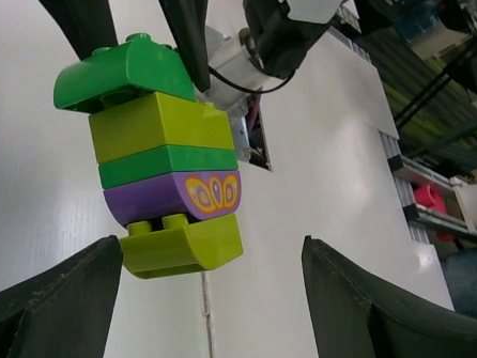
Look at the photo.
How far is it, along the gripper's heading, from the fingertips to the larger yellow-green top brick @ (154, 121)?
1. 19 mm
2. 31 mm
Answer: 2.
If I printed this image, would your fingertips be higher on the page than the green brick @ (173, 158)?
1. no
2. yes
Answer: 1.
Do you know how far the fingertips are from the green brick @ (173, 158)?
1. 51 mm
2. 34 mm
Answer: 2.
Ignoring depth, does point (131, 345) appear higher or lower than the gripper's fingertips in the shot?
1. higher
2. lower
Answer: 2.
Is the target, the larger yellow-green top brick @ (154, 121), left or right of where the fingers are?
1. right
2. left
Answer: 2.
